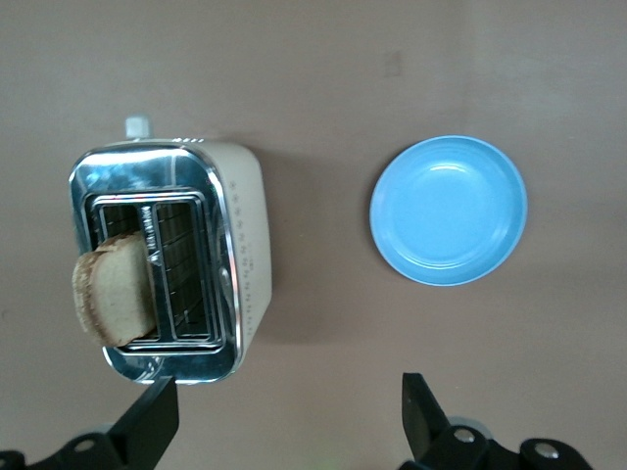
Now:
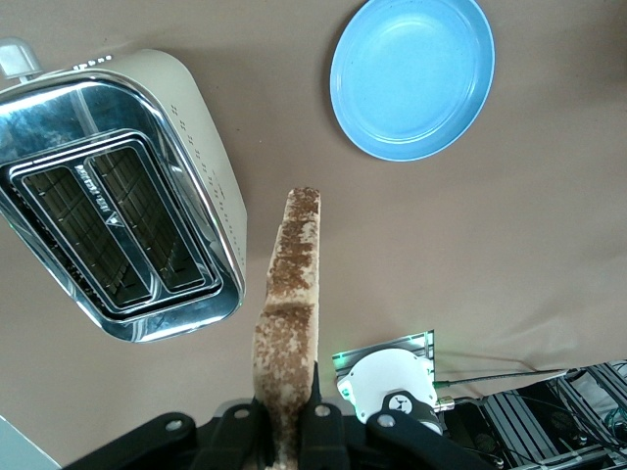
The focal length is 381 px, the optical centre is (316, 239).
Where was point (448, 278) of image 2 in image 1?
hidden
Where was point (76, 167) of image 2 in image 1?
[143, 208]
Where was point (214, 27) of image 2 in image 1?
[288, 138]
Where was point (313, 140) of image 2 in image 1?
[348, 245]
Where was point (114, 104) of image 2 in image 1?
[188, 167]
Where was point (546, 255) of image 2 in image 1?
[575, 429]
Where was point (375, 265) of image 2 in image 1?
[383, 384]
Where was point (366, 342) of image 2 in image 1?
out of view
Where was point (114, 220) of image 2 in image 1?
[154, 258]
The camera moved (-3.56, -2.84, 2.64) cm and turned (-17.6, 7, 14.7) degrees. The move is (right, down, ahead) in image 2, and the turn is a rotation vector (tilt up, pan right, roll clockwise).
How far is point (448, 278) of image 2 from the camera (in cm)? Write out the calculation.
In image 1: hidden, so can't triangulate
Estimated depth ~ 64.4 cm
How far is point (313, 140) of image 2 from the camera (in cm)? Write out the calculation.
In image 1: (348, 245)
Lens distortion: small
With the camera's turn undone = (348, 245) rotated by (17.6, -7, -14.7) degrees = (287, 123)
Disparity in x = 287 - 313 = -26 px
Pixels from centre = 287 - 316 = -29 px
Depth = (focal length * move right - pixels from centre * move ahead) / disparity = (381 * (-3.56) - (-29) * 2.64) / (-26) = (-1356.36 - (-76.56)) / (-26) = -1279.8 / (-26) = 49.2 cm
